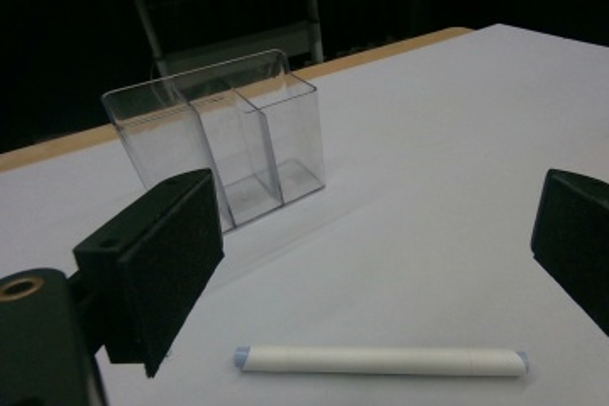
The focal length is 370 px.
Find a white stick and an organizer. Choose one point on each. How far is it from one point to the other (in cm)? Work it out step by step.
White stick: at (264, 359), depth ≈ 19.2 cm
Organizer: at (224, 117), depth ≈ 23.6 cm
Offset in the image plane ≈ 14.2 cm
Depth offset = 23.6 - 19.2 = 4.4 cm
Total distance = √(offset in the image plane² + depth offset²) = √(14.2² + 4.4²) = 14.9 cm
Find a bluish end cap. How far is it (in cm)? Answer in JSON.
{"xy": [244, 351], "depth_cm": 19.5}
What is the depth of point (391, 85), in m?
0.483
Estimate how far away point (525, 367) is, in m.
0.180
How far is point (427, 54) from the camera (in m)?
0.565
